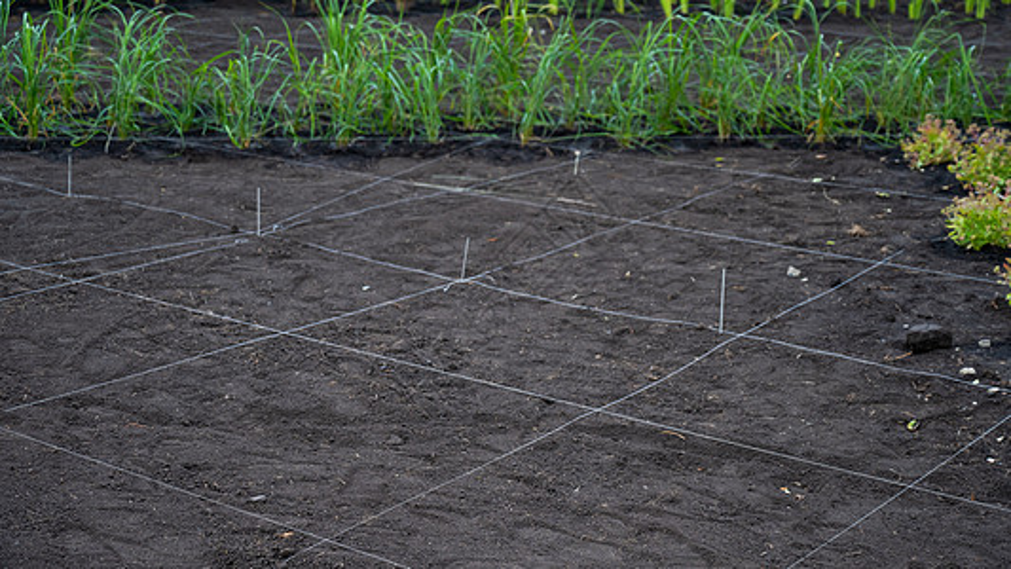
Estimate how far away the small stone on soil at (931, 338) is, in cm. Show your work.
Edge pixels: (903, 344), (952, 336)
True span: about 14.5 cm
Span in pixels = sqrt((952 - 903)^2 + (344 - 336)^2) = 50 px
Focal length: about 1100 px
Distance from the camera = focal length * true span / span in pixels = 1100 * 14.5 / 50 = 319.0 cm
